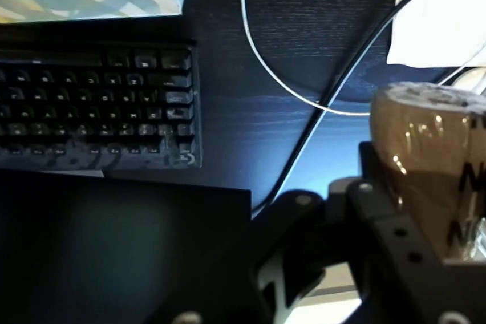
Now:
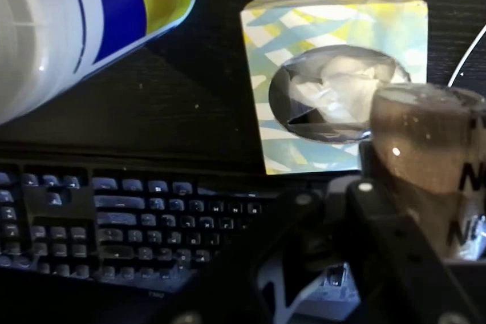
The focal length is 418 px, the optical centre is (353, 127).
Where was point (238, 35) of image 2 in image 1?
out of view
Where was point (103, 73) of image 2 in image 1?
out of view
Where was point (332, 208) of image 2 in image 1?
on the gripper
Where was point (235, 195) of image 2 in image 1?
[15, 63]
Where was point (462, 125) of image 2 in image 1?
moved
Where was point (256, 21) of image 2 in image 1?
out of view
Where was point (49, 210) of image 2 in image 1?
out of view
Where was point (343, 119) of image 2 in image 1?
out of view
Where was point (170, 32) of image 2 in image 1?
out of view
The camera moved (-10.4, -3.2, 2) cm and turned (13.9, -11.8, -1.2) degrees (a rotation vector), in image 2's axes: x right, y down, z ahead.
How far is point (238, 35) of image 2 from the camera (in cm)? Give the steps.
Same point in image 1: out of view, so can't triangulate
Estimated depth ≈ 37.9 cm
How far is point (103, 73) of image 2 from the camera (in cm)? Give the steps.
Same point in image 1: out of view, so can't triangulate
Estimated depth ≈ 38.9 cm
